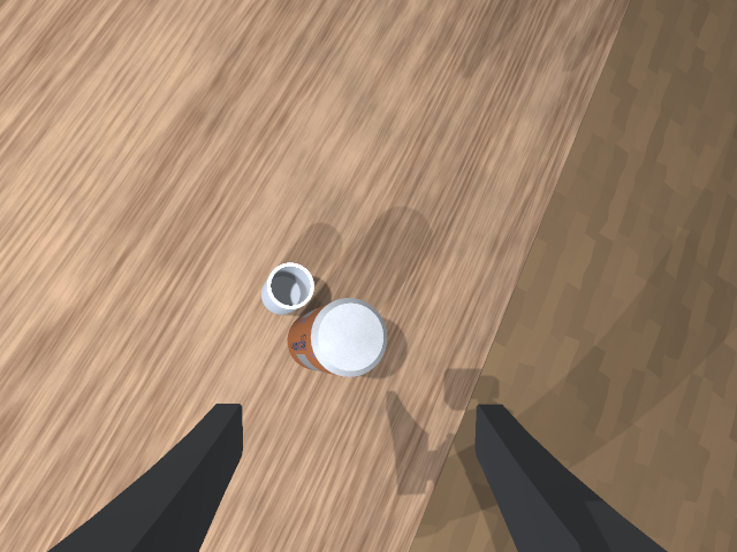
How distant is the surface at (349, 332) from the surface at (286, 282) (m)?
0.138
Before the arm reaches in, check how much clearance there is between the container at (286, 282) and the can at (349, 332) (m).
0.007
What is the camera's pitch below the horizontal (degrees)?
72
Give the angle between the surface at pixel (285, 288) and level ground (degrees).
0
